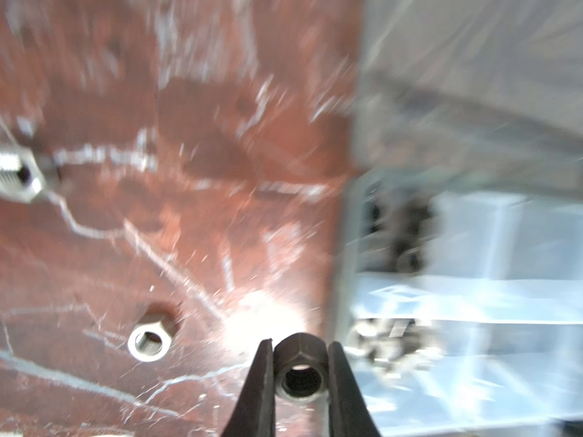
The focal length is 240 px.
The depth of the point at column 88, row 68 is 14.2 cm.
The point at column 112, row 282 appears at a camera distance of 16.3 cm.
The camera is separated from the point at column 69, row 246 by 15.6 cm.
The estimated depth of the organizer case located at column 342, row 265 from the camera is 17.6 cm.
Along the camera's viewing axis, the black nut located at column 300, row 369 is 9.2 cm out.
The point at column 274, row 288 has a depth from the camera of 17.4 cm.
